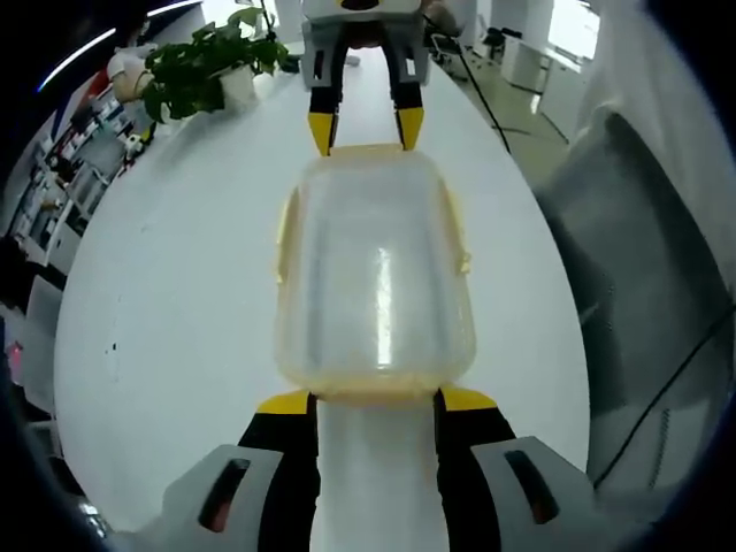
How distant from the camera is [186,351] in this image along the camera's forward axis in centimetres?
19.0

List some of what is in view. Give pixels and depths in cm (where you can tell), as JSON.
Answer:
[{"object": "white counter", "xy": [184, 299], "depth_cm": 21.5}, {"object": "potted plant", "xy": [213, 63]}, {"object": "yellow latches", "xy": [284, 236]}, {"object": "clear plastic container", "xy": [374, 276]}]

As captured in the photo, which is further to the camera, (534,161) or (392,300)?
(534,161)

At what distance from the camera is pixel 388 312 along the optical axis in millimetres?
185

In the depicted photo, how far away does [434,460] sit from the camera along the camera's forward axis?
0.15 metres

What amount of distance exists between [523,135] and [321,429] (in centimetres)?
246.3

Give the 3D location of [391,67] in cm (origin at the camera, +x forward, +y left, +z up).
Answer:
(13.6, -1.4, 16.2)

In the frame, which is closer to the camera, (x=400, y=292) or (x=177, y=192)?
(x=400, y=292)

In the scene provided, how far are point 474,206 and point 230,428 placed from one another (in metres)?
0.33

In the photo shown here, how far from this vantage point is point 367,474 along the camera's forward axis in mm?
144

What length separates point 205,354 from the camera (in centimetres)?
18.9

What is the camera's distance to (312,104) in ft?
0.50

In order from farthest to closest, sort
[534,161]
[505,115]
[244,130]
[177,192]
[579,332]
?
[505,115] > [534,161] > [244,130] > [177,192] > [579,332]

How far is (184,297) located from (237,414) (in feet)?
0.48

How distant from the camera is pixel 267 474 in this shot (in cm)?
4.4

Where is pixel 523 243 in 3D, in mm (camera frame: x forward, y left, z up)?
(223, -160, 36)

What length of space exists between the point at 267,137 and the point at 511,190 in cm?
38.2

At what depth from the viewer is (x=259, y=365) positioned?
185mm
